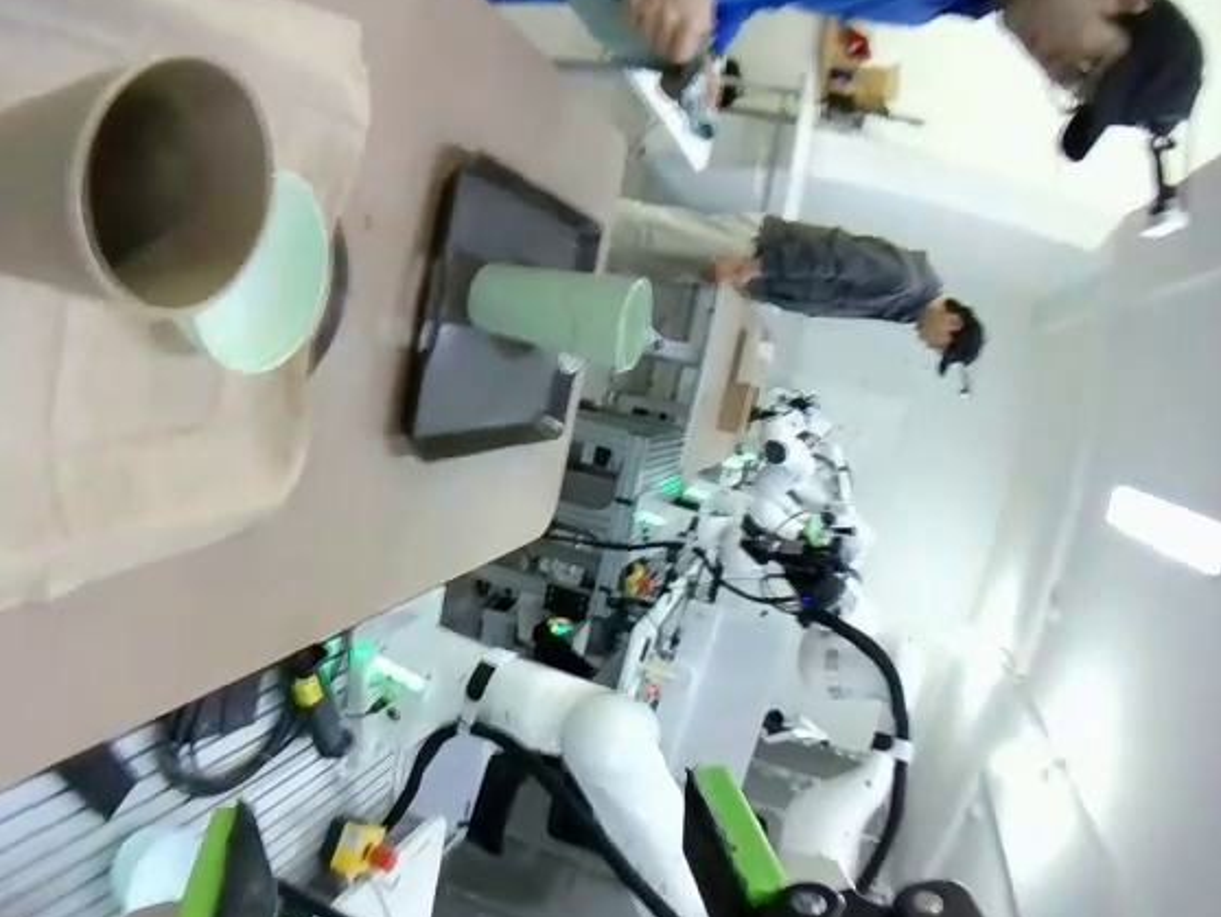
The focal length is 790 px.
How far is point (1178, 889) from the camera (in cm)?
186.8
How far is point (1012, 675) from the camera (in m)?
3.896
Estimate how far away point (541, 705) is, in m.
1.011
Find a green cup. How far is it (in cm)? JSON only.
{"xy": [594, 318], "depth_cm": 68.5}
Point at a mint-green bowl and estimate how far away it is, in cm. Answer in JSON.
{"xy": [263, 318], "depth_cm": 44.3}
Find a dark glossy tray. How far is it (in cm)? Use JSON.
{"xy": [486, 390], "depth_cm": 83.8}
